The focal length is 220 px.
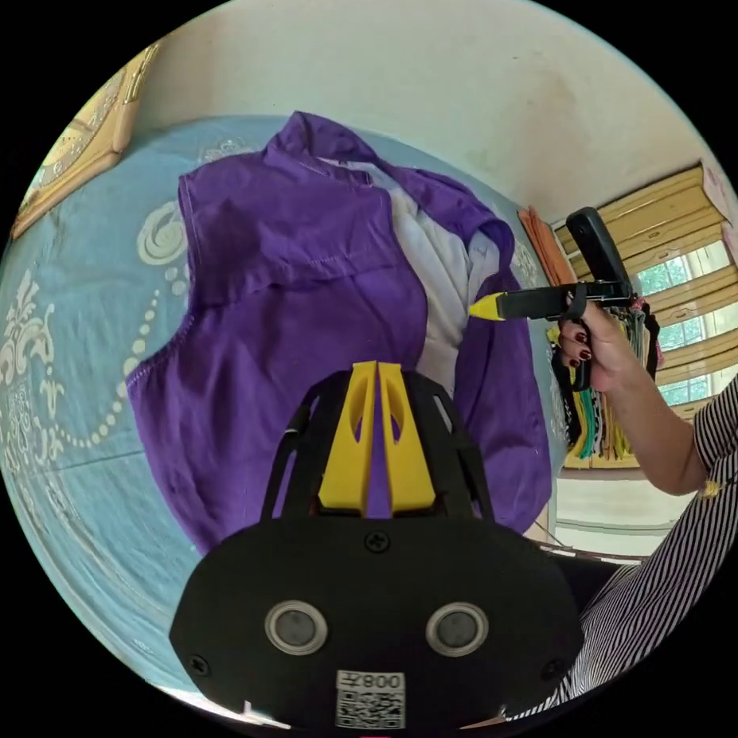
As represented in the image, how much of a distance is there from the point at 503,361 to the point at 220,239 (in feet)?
1.352

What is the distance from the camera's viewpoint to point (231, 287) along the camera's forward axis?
0.173 meters

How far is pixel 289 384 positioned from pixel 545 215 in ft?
5.085

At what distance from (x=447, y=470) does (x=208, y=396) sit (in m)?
0.172

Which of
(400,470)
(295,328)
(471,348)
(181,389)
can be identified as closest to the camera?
(400,470)

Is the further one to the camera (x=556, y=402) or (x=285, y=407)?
(x=556, y=402)

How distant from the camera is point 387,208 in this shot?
232 millimetres

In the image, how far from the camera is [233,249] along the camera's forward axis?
0.564 feet

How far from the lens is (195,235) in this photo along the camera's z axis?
13.9cm

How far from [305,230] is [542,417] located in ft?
1.717

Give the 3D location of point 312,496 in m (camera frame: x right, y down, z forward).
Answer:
(-0.018, 0.040, 0.062)

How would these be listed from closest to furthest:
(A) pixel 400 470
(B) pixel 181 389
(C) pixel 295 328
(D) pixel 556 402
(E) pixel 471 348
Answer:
(A) pixel 400 470
(B) pixel 181 389
(C) pixel 295 328
(E) pixel 471 348
(D) pixel 556 402

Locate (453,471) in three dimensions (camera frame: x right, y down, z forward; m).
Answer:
(0.028, 0.034, 0.067)

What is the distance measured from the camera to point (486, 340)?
31.1 cm

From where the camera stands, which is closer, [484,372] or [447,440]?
[447,440]

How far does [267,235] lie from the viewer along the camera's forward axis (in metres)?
0.191

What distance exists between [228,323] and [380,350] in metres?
0.147

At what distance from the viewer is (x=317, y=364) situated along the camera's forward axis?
0.193 metres

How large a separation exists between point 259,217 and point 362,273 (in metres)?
0.130

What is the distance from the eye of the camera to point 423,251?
294mm

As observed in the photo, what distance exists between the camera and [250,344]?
0.564ft

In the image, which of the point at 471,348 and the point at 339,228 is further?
the point at 471,348

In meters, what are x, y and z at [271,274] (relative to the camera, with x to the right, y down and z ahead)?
(-0.094, -0.090, 0.192)
